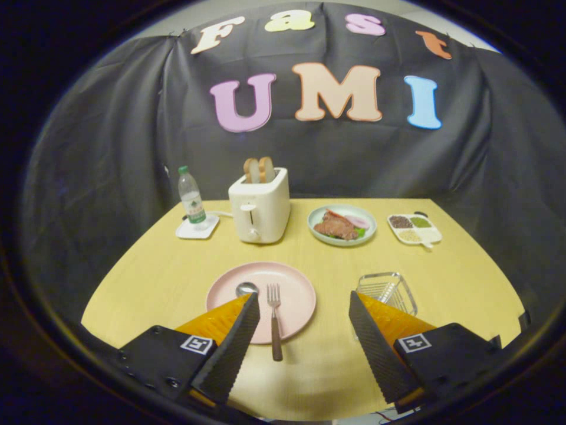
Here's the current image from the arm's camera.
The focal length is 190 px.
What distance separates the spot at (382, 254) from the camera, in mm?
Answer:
The depth is 435 mm.
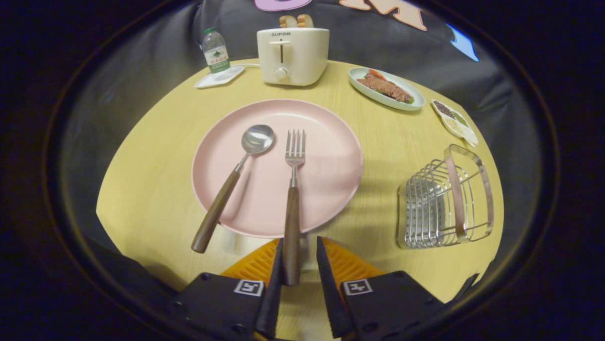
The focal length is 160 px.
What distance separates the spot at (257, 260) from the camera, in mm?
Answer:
The depth is 99 mm.
